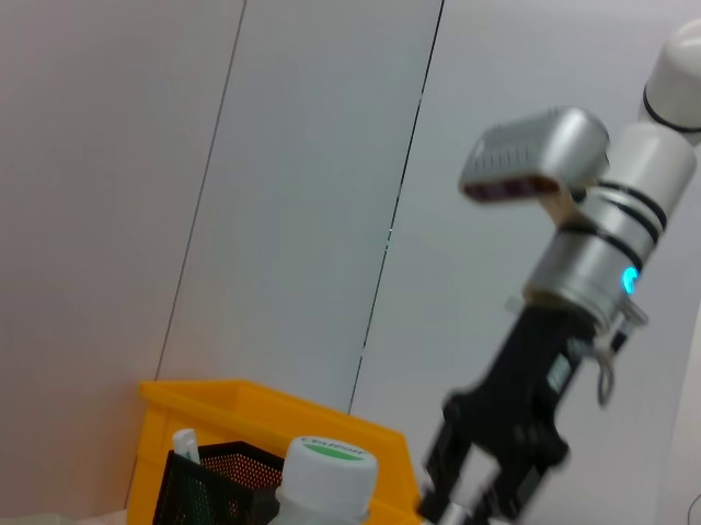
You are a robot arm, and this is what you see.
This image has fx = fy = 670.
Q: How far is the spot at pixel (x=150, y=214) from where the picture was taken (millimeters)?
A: Approx. 553 millimeters.
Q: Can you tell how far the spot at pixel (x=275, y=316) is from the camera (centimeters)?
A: Approx. 74.4 centimeters.
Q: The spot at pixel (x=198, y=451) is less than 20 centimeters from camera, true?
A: Nope.
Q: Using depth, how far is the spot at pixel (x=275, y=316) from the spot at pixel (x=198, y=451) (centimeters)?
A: Approx. 30.6 centimeters.
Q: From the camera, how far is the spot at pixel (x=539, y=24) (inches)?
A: Approx. 35.7 inches.
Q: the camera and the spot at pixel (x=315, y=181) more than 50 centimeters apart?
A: Yep.
